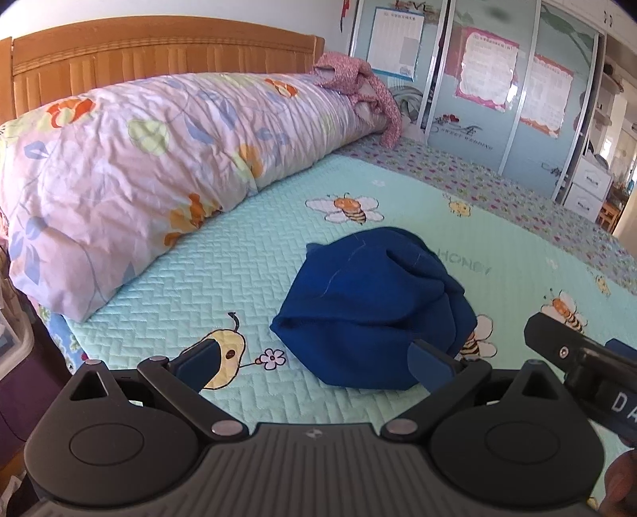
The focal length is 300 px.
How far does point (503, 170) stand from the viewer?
1908mm

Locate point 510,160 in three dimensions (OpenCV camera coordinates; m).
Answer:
(1.555, -0.866, 1.834)

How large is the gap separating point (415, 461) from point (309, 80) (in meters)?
1.028

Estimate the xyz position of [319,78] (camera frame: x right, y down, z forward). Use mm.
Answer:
(22, -631, 830)

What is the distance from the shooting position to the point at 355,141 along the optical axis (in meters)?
1.211

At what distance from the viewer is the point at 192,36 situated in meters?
0.734

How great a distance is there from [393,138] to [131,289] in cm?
118.8

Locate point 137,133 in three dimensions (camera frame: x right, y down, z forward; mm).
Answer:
(-282, -219, 377)

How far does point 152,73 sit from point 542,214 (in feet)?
5.036

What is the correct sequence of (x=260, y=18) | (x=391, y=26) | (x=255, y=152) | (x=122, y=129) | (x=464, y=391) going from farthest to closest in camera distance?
(x=391, y=26)
(x=260, y=18)
(x=255, y=152)
(x=122, y=129)
(x=464, y=391)

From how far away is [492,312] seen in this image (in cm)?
45.3

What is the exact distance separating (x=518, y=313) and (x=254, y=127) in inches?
25.95

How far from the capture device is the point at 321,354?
317mm

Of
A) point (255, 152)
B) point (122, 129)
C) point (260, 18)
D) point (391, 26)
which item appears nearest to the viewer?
point (122, 129)

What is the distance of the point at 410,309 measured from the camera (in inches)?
12.46

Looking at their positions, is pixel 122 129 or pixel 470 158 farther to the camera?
pixel 470 158

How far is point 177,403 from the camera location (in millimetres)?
68

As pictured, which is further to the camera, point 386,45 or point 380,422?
point 386,45

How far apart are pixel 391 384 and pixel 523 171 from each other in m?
2.376

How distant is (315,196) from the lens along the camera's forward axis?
0.691 m

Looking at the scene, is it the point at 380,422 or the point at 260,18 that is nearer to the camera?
the point at 380,422

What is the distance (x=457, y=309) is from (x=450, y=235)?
1.117 feet

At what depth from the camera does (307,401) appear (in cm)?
30.3
